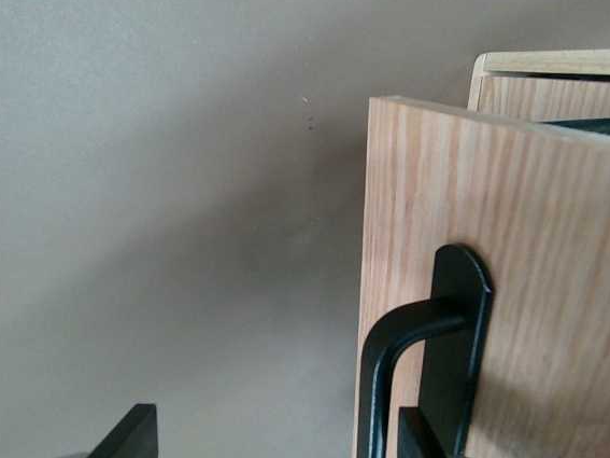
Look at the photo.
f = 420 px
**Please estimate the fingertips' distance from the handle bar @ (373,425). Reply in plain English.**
From the fingertips, the distance to the handle bar @ (373,425) comes to 4.0 cm.

